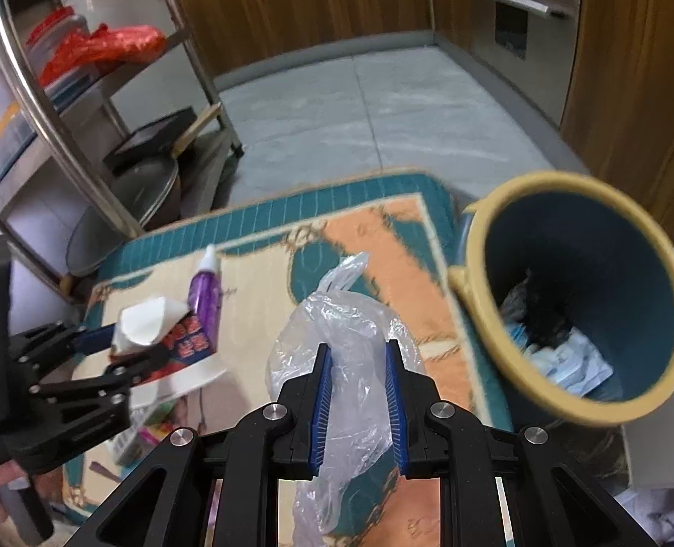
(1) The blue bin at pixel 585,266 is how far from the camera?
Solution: Its depth is about 30 centimeters.
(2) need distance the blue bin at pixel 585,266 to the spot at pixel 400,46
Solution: 147 centimeters or so.
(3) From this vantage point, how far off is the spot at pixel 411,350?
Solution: Somewhere near 12 centimeters.
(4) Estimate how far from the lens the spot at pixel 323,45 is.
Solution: It's about 123 centimeters away.
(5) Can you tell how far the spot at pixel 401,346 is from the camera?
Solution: I'd say 12 centimeters.
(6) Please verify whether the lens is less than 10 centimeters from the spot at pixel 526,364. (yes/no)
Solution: no
